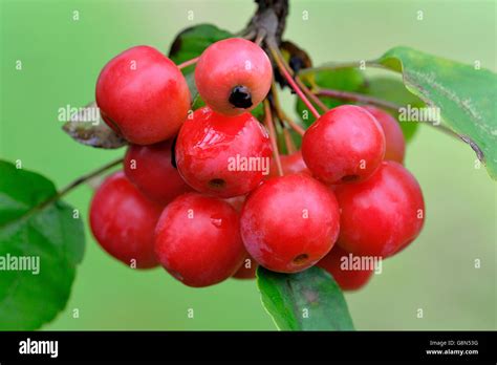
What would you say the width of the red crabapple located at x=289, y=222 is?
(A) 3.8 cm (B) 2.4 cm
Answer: B
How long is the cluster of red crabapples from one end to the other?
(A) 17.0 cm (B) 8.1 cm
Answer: B
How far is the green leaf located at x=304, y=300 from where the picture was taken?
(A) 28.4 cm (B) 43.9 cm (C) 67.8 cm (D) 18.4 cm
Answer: A
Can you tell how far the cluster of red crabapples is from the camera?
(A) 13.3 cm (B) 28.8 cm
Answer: B
